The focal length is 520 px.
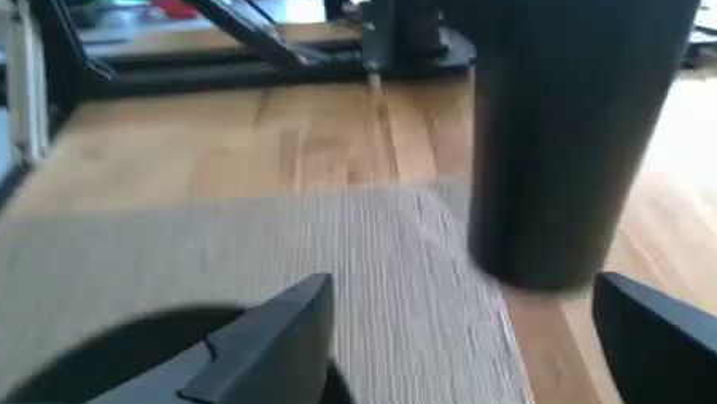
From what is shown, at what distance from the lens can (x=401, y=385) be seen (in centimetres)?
28.6

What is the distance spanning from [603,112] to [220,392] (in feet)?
0.471

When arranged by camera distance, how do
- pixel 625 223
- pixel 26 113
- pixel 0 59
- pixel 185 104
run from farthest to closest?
pixel 0 59 → pixel 185 104 → pixel 26 113 → pixel 625 223

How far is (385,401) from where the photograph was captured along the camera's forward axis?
0.280m

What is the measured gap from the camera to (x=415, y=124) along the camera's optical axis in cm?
50.2

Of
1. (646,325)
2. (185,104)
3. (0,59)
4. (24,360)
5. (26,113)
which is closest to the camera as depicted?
(646,325)

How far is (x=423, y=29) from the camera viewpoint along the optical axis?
1.797 feet

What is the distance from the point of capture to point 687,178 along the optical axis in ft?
1.316

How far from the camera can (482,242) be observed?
0.213 metres

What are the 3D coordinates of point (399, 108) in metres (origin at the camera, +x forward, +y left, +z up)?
(0.529, -0.044, 0.096)

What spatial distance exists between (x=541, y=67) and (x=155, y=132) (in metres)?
0.456

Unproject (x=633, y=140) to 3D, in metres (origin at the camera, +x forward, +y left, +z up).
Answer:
(0.166, -0.095, 0.021)

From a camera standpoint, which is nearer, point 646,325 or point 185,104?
point 646,325

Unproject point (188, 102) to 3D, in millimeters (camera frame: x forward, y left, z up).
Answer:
(575, 179, 106)

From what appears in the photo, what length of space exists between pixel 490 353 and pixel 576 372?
0.050 meters

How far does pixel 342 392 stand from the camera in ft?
0.663

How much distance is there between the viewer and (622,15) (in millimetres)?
138

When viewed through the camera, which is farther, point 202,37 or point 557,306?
point 202,37

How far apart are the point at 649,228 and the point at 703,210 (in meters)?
0.053

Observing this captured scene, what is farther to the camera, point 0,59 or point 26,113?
point 0,59

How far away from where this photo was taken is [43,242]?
41.6cm

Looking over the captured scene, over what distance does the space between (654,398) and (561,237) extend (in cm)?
11.7

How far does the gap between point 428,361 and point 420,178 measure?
0.178m
